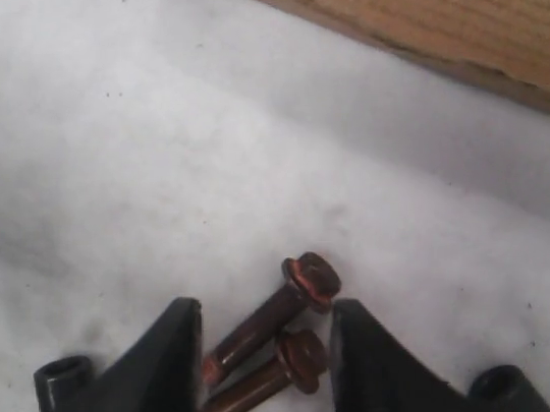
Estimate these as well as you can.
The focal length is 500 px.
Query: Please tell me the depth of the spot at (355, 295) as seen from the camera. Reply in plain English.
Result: That's 6.7 inches.
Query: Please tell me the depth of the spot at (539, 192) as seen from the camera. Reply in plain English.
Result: That's 6.3 inches.
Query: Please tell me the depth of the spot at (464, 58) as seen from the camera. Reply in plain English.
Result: That's 6.1 inches.
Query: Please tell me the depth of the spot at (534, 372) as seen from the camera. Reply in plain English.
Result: That's 6.6 inches.
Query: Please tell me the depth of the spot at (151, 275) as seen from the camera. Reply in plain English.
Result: That's 6.9 inches.
